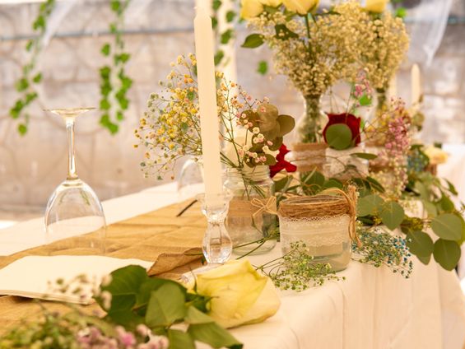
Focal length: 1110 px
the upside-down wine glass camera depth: 5.3 feet.
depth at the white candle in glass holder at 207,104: 4.7 feet.
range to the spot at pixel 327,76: 6.7 feet.
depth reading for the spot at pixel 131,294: 4.0 feet.
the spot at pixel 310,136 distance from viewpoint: 6.9 feet.
